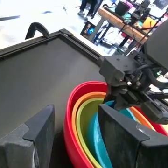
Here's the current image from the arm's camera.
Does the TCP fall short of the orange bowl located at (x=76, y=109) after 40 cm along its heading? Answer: nope
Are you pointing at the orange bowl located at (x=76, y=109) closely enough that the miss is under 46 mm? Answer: nope
